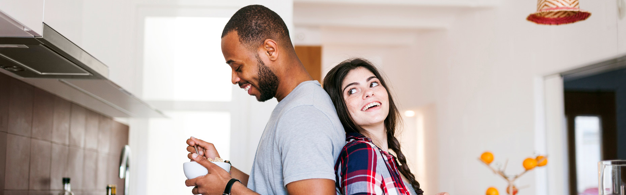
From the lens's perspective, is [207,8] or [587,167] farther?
[587,167]

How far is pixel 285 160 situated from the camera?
1089 mm

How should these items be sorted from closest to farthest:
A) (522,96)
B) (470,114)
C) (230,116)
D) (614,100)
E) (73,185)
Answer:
(73,185) < (230,116) < (614,100) < (522,96) < (470,114)

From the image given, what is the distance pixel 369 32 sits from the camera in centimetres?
548

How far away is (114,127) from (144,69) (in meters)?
0.55

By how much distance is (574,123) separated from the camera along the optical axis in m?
3.40

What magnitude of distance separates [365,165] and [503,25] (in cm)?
315

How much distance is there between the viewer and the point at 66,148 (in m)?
2.07

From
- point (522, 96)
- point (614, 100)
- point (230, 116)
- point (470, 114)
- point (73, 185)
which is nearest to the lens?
point (73, 185)

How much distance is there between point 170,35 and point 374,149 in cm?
151

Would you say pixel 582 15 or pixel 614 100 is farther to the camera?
pixel 614 100

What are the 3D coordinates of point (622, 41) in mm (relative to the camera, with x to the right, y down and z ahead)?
(1731, -315, 2706)

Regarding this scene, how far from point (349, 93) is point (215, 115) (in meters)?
1.24

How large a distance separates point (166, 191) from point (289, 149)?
1625 mm

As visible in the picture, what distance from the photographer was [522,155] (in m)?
3.58

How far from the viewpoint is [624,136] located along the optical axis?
2967 millimetres

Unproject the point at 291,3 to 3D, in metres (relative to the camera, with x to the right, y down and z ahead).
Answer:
(-0.11, -0.49, 2.53)

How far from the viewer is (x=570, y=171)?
3402 millimetres

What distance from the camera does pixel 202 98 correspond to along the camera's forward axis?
2508 mm

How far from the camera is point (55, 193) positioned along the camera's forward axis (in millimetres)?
1989

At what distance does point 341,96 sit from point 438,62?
366cm

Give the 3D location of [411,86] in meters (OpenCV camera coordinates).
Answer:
(1.16, -0.14, 5.70)

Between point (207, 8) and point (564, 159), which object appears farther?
point (564, 159)
